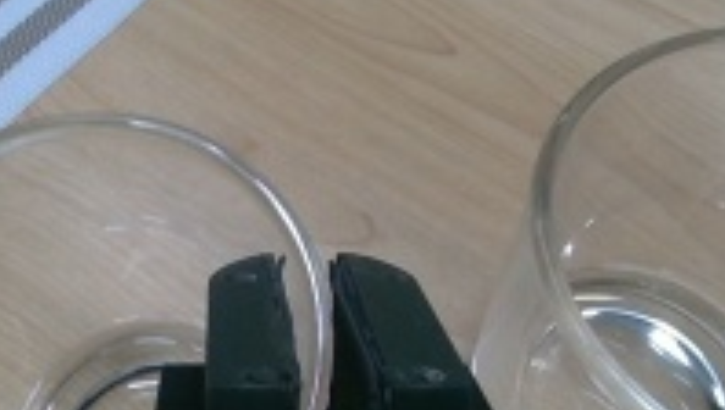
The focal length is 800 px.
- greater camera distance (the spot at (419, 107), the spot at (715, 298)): spot at (419, 107)
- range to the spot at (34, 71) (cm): 22.9
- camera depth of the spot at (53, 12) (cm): 24.1
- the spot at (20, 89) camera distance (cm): 22.6
